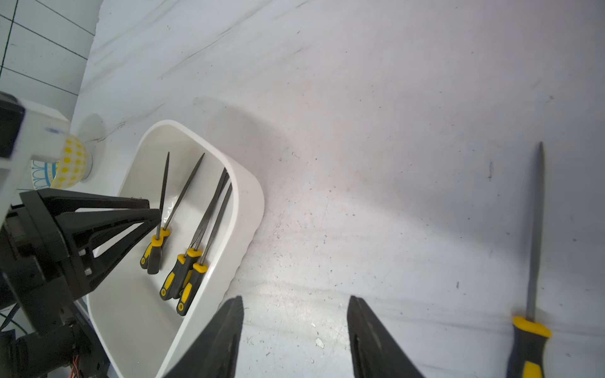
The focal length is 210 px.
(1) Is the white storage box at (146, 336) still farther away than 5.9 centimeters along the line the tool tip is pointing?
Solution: Yes.
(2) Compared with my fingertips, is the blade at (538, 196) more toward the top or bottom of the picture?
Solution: Top.
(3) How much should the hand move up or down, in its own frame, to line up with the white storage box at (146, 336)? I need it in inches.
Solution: 7 inches down.
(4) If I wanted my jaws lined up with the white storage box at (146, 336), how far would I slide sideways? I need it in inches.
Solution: 7 inches to the left.
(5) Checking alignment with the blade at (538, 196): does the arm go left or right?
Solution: Right.
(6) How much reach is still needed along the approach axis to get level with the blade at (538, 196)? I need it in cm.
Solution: 7 centimeters.
